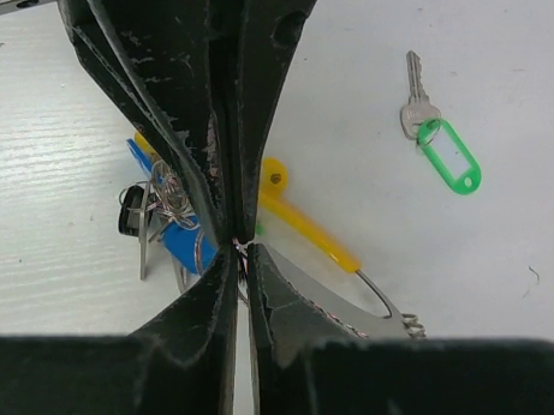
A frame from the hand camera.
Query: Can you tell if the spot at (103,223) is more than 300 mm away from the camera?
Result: Nope.
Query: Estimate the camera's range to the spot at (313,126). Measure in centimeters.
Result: ~25.5 cm.
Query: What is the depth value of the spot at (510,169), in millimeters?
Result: ~279 mm.
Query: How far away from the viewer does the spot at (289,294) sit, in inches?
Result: ~3.9 in.
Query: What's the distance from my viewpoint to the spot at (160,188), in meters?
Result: ~0.217 m.
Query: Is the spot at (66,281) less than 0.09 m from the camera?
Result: Nope.
